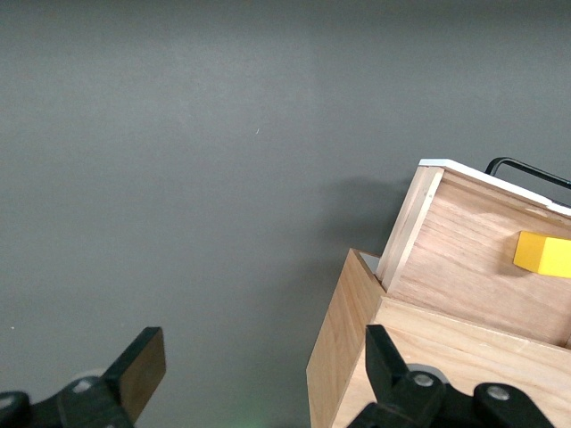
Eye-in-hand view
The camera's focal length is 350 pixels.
Question: Find the real distance, not the image one, between the block at x=542, y=255 and the spot at x=152, y=37.
A. 64.1 cm
B. 23.1 cm
C. 38.5 cm
Answer: A. 64.1 cm

Question: What is the distance between the camera and the drawer at x=465, y=249?
A. 32.5 cm
B. 48.7 cm
Answer: B. 48.7 cm

Question: Camera distance of the box at x=344, y=349?
A. 47.8 cm
B. 221.1 cm
C. 102.8 cm
D. 475.8 cm
Answer: A. 47.8 cm

Question: Which has the larger depth value, the spot at x=48, y=244 or the spot at x=524, y=294?
A. the spot at x=48, y=244
B. the spot at x=524, y=294
Answer: A. the spot at x=48, y=244

Question: Straight-line distance, the box at x=344, y=349 to the drawer at x=465, y=249?
A. 22.0 cm
B. 35.4 cm
Answer: A. 22.0 cm

Question: Report the depth value at the block at x=542, y=255.
A. 26.3 cm
B. 74.8 cm
C. 44.3 cm
Answer: C. 44.3 cm

Question: Where along the depth axis is the spot at x=229, y=71, counting from the camera?
A. 127.9 cm
B. 54.6 cm
C. 195.7 cm
D. 83.6 cm
Answer: B. 54.6 cm

